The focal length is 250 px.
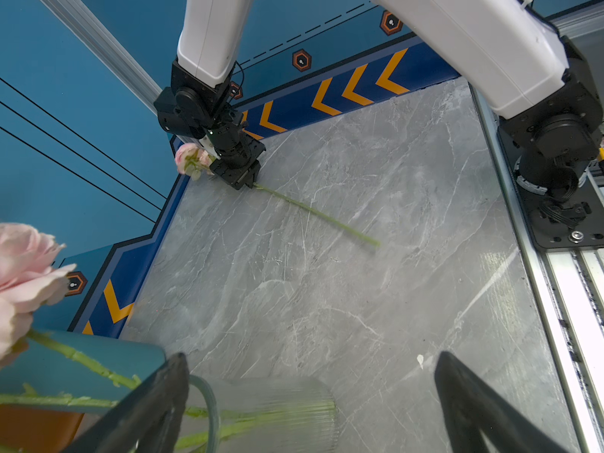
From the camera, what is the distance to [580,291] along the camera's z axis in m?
0.257

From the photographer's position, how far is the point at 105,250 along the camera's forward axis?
58.2 centimetres

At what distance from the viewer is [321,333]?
1.186 ft

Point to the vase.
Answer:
[292, 404]

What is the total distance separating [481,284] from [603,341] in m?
0.105

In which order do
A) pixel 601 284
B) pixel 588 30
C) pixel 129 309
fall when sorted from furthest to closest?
1. pixel 129 309
2. pixel 588 30
3. pixel 601 284

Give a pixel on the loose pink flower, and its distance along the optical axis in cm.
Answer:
[312, 211], 47.7 cm

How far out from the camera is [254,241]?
509 mm

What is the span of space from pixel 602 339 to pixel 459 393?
291 mm

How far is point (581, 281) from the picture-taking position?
0.856 ft

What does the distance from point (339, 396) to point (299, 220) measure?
271 millimetres

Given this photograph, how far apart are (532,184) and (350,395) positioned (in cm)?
33.4

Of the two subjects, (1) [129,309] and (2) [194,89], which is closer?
(2) [194,89]

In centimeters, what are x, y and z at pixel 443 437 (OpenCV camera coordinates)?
(14.4, 19.9, 25.4)

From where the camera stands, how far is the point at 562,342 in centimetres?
24.7

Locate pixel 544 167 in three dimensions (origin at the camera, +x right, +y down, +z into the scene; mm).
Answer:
(281, -64, 280)

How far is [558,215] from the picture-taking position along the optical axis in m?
0.288

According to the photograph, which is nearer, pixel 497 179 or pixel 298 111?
pixel 497 179

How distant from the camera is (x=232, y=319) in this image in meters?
0.443
